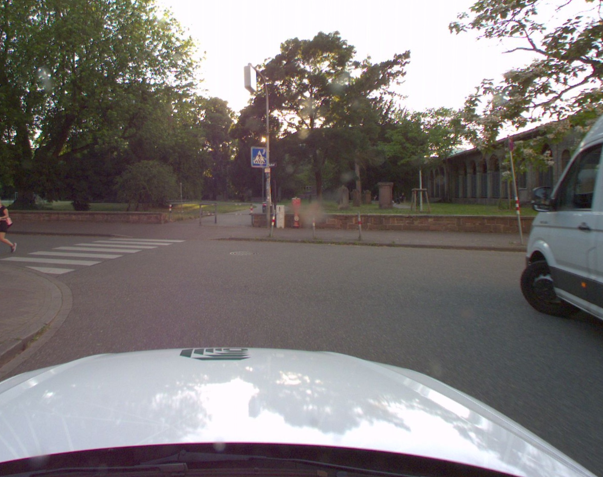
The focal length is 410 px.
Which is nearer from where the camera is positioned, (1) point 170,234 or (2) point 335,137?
(1) point 170,234

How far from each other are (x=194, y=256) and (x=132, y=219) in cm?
1083

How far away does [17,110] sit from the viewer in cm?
1956

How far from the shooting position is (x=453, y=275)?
8.29 m

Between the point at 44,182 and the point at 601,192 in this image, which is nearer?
the point at 601,192

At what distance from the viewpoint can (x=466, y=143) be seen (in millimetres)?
16012

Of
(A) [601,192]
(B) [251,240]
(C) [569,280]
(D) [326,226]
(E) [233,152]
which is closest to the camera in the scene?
(A) [601,192]

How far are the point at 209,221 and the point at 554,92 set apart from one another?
1324 centimetres

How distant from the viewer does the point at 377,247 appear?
476 inches

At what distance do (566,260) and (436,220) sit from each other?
11.6 metres

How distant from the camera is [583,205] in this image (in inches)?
218

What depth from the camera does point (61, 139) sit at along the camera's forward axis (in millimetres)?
23470

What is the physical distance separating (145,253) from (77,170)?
13753 millimetres

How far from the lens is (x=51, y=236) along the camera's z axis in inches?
574

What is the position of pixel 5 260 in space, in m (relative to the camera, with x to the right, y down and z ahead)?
(-7.33, 0.61, 9.07)

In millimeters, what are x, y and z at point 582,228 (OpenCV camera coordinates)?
(2858, -149, 5202)

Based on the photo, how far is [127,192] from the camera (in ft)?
65.1

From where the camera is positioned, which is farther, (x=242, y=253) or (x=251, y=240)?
(x=251, y=240)

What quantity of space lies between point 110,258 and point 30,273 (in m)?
2.05

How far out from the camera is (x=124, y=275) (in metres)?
7.41

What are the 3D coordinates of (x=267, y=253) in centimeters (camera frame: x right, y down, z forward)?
(-91, 35, 1036)

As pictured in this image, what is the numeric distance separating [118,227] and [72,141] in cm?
1240

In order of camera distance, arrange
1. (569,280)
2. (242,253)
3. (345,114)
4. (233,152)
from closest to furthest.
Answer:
(569,280) → (242,253) → (345,114) → (233,152)
